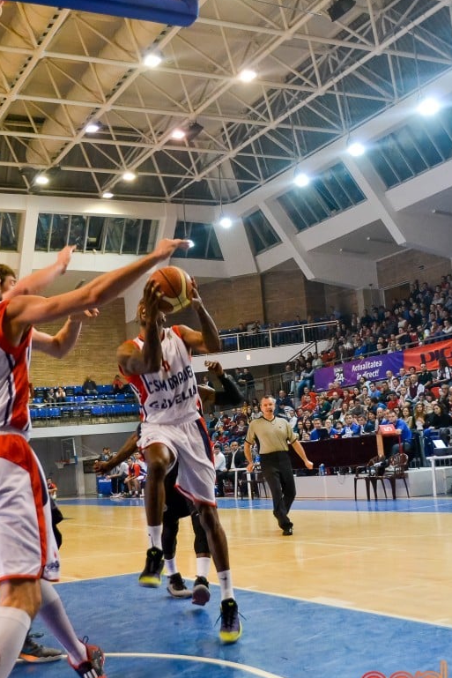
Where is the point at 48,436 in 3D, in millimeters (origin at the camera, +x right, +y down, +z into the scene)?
(-7344, 4051, 31796)

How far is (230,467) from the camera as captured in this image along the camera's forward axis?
22989 millimetres

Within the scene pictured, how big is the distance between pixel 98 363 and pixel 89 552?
26.5 m

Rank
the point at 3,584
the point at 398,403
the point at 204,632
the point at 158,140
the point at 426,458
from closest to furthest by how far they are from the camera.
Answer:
the point at 3,584 → the point at 204,632 → the point at 426,458 → the point at 398,403 → the point at 158,140

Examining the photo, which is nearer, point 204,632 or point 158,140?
point 204,632

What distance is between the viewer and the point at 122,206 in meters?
31.5

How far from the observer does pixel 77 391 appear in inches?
1321

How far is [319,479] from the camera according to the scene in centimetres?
1784

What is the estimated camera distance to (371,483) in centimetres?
1648

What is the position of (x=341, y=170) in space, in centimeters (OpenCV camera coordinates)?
(422, -615, 2778)

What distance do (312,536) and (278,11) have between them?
50.2 feet

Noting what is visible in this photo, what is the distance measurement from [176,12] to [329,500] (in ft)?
42.3

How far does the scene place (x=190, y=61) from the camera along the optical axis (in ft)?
76.0

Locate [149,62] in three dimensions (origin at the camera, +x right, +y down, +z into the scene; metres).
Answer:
(-1.96, -7.09, 19.40)

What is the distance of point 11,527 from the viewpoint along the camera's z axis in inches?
113

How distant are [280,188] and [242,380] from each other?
7.81m

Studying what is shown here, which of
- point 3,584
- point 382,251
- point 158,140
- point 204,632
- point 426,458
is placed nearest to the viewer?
point 3,584

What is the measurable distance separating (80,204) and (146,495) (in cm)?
2685

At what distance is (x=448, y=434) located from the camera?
610 inches

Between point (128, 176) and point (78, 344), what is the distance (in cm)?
1014

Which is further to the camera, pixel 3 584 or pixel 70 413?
pixel 70 413

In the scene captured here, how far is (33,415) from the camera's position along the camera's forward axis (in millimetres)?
31456

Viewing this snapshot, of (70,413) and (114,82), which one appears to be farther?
(70,413)
